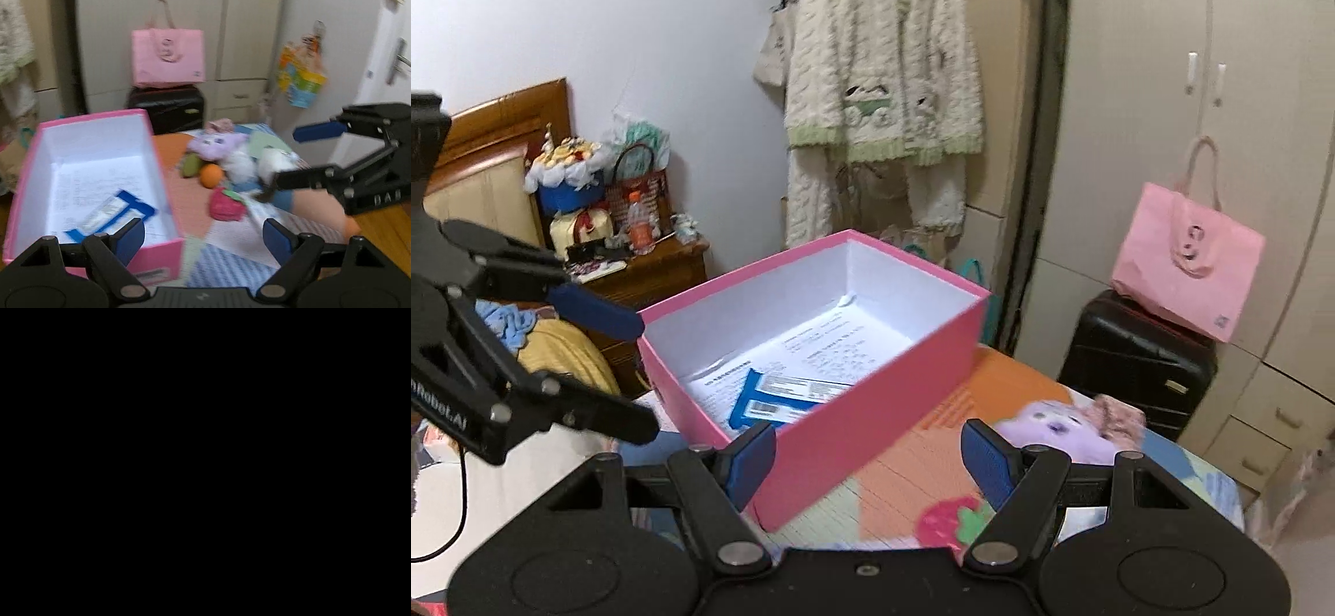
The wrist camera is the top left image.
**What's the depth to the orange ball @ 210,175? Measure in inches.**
Looks like 16.7 inches.

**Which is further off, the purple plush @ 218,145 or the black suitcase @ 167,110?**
That's the black suitcase.

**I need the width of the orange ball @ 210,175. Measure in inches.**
Approximately 1.8 inches.

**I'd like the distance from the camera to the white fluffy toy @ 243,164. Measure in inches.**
It's 17.2 inches away.

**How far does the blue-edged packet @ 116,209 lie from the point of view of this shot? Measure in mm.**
358 millimetres or so.

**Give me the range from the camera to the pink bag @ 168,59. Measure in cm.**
Estimated at 95.0 centimetres.

